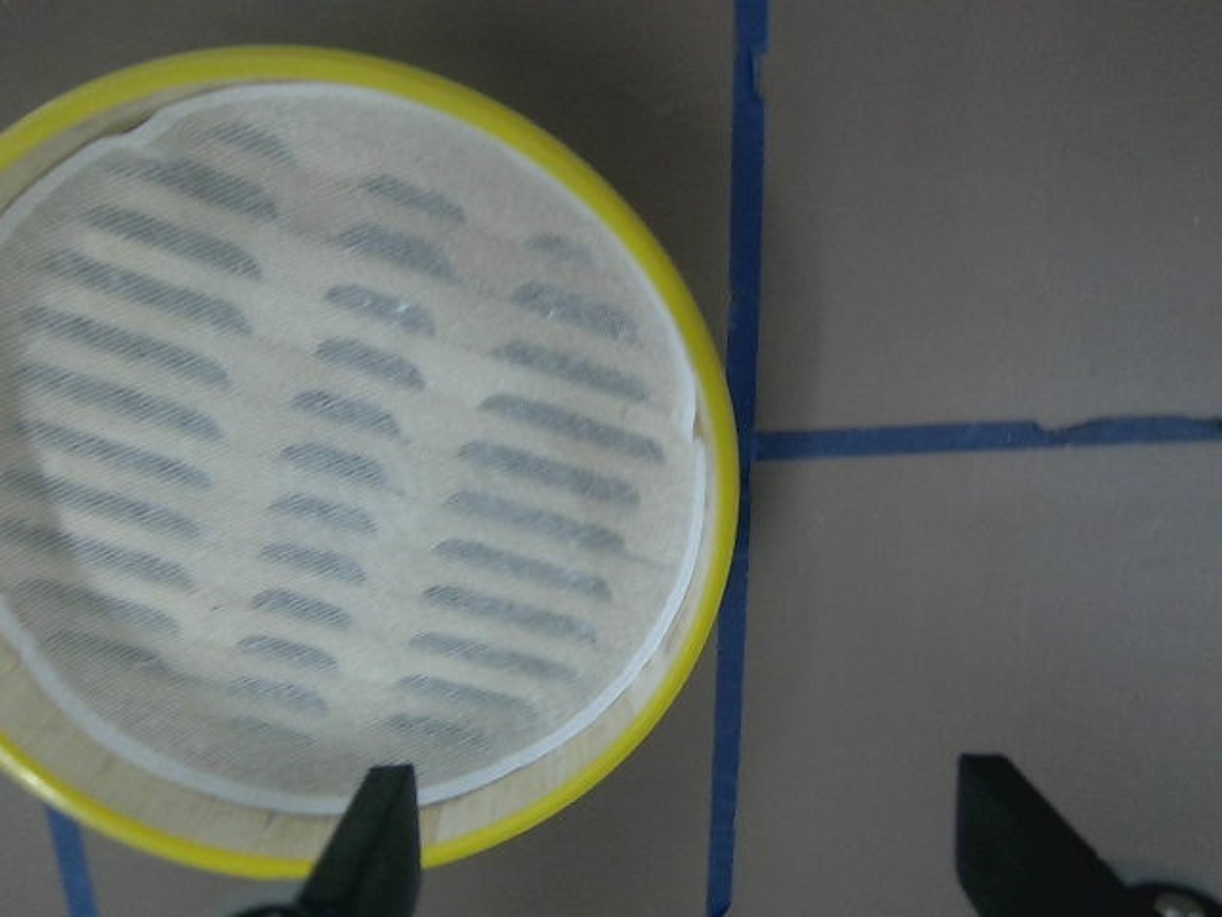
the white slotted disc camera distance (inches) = 9.6
